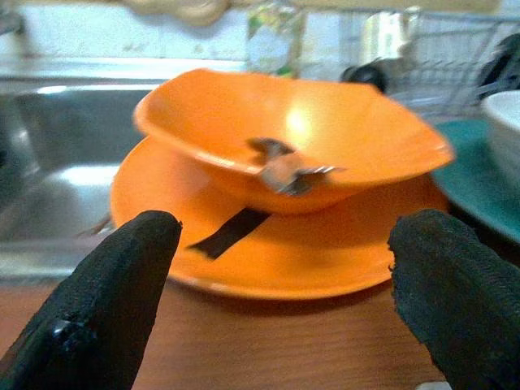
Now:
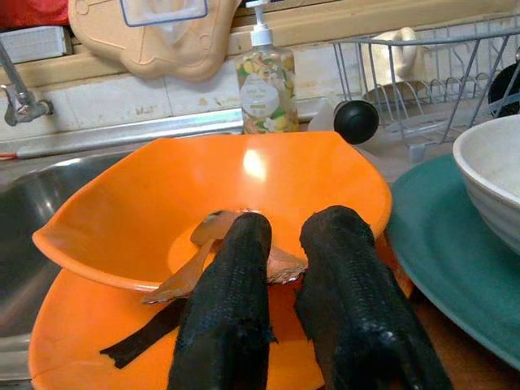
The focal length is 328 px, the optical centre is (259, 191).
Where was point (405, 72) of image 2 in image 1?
[406, 50]
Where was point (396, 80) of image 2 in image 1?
[397, 55]
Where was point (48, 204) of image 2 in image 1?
[23, 133]
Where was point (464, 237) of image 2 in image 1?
[474, 185]
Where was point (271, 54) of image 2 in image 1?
[289, 8]
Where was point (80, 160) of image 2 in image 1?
[64, 90]
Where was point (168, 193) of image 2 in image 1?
[210, 122]
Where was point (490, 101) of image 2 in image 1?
[478, 86]
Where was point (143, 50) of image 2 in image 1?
out of view
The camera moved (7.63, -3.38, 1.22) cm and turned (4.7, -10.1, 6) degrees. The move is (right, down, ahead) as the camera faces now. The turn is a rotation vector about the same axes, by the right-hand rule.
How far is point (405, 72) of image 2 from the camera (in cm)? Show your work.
Same point in image 1: (406, 50)
Lens distortion: small
With the camera's turn undone = (406, 50) rotated by (-4.7, 10.1, -6) degrees = (459, 51)
Shift in x = 459 - 405 = 54 px
Pixels from centre = 459 - 259 = 200 px
Depth = (focal length * move right - pixels from centre * move ahead) / shift = (328 * 7.63 - 200 * 1.22) / 54 = (2502.64 - 244) / 54 = 2258.64 / 54 = 41.8 cm
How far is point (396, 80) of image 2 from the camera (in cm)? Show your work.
Same point in image 1: (397, 55)
Lens distortion: small
With the camera's turn undone = (397, 55) rotated by (-4.7, 10.1, -6) degrees = (450, 57)
Shift in x = 450 - 396 = 54 px
Pixels from centre = 450 - 259 = 191 px
Depth = (focal length * move right - pixels from centre * move ahead) / shift = (328 * 7.63 - 191 * 1.22) / 54 = (2502.64 - 233.02) / 54 = 2269.62 / 54 = 42.0 cm
